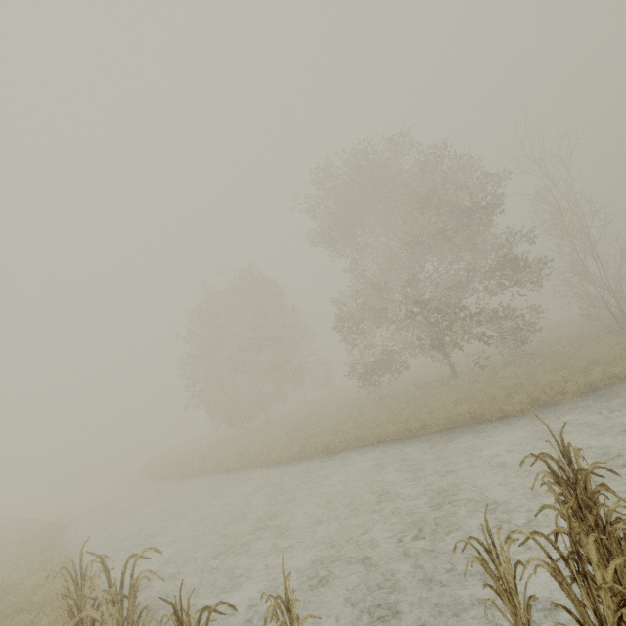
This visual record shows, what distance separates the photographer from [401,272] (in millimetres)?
24250

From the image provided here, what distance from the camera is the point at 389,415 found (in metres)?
14.6

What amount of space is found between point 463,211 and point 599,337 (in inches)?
424

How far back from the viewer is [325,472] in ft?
39.3

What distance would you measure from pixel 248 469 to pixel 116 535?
5.91 metres

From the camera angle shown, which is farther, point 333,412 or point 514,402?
point 333,412

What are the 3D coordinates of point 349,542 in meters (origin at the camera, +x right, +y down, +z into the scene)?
(0.81, 5.05, 6.89)

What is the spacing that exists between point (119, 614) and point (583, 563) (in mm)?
5573

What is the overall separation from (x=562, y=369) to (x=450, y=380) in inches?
249

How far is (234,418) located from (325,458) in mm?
14358

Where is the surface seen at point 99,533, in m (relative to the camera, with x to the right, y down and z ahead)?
(-9.42, 9.72, 13.80)

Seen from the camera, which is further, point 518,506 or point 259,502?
point 259,502

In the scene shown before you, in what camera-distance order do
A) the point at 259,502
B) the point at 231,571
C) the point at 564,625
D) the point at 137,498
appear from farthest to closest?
1. the point at 137,498
2. the point at 259,502
3. the point at 231,571
4. the point at 564,625

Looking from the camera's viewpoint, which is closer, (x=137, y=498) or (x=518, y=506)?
(x=518, y=506)

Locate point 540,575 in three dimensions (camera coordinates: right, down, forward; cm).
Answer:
(324, 374, 446)

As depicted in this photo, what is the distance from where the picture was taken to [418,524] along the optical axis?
22.0ft

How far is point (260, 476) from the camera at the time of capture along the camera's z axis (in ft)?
47.1

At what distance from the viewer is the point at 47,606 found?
747cm

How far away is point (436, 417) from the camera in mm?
12508

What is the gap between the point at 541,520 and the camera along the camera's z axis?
18.4 ft

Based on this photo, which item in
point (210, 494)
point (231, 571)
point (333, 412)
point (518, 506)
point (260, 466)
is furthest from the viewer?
point (333, 412)

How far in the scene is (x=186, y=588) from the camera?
23.2ft
